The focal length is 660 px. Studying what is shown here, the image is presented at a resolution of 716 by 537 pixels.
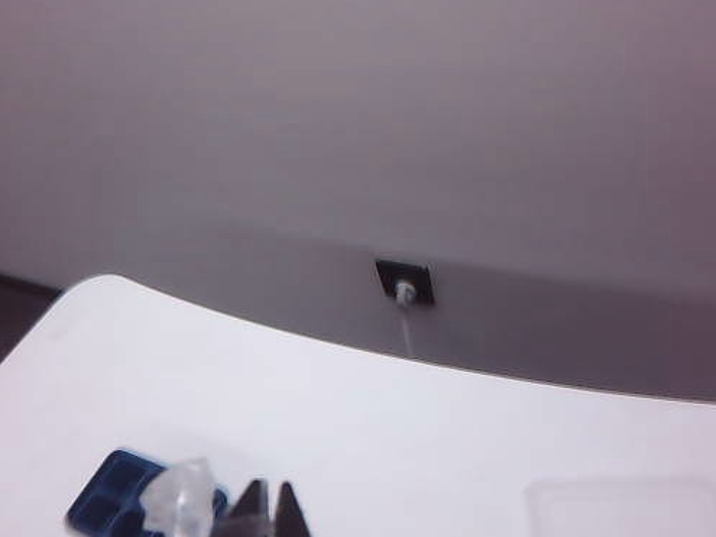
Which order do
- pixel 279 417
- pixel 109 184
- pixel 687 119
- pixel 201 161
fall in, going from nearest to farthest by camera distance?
pixel 279 417 → pixel 687 119 → pixel 201 161 → pixel 109 184

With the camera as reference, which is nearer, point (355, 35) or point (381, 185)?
point (355, 35)

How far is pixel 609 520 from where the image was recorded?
43.2 cm

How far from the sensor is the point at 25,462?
56.0cm

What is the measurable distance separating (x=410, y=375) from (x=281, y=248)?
0.607 m

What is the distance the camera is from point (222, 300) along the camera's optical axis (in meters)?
1.328

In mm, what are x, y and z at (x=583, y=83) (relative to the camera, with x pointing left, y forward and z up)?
(-230, 677, 190)

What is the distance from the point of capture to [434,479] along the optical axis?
47.6 cm

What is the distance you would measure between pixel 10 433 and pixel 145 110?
1.858 feet

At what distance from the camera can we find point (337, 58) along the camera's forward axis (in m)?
0.777

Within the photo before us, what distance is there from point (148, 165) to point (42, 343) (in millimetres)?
506

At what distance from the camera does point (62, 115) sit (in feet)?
3.591

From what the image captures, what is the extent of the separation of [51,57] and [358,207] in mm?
534

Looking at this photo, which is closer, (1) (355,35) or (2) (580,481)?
(2) (580,481)

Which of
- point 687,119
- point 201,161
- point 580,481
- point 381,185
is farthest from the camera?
point 201,161

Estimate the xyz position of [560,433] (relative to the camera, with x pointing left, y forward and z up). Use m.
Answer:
(-0.143, 0.480, -0.116)

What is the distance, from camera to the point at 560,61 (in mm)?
669

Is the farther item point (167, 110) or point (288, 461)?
point (167, 110)

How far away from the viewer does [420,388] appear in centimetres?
53.2

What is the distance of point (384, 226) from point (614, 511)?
0.586 metres

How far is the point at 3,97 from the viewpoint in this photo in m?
1.131

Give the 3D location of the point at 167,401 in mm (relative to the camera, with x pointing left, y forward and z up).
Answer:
(167, 575, -116)

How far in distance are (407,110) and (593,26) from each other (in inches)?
9.25
